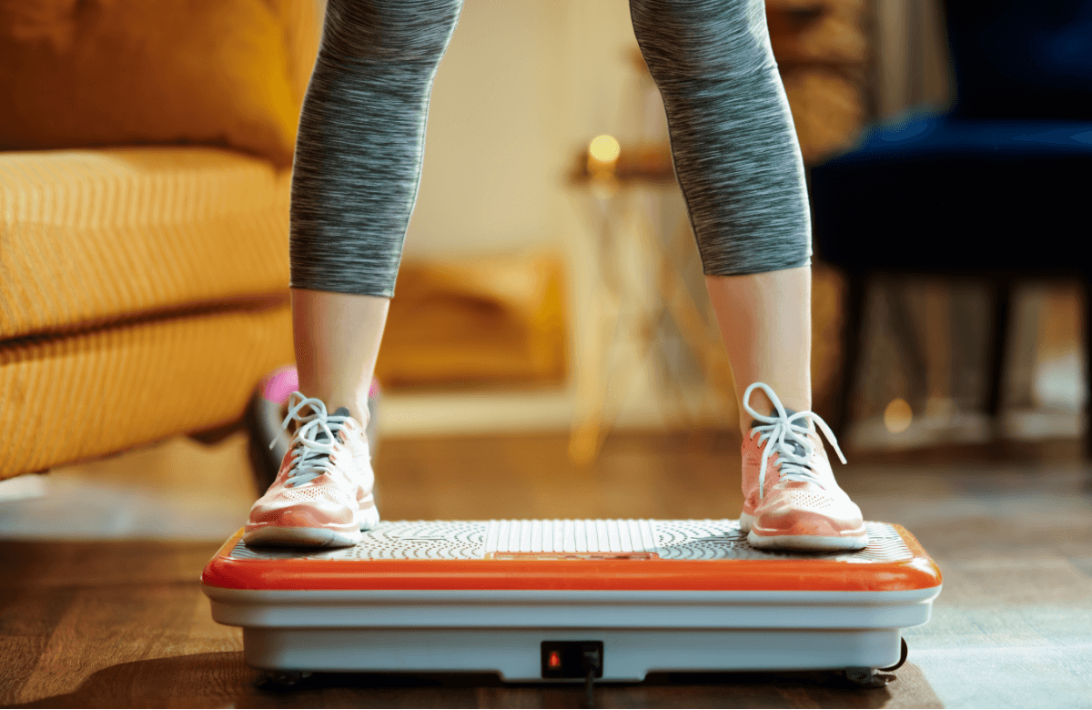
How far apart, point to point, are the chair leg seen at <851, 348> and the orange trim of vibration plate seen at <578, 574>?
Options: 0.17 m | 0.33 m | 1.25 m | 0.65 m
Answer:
1.25 m
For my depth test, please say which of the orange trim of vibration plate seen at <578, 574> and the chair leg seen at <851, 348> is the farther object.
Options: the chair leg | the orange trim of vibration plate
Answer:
the chair leg
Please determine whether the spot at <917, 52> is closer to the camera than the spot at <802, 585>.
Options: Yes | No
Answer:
No
